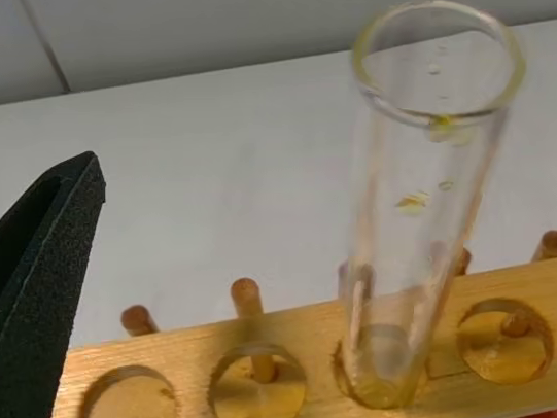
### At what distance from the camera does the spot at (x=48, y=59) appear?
33.6 cm

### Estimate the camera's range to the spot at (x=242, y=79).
33.6 cm

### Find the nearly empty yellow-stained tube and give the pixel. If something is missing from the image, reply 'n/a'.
(x=424, y=187)

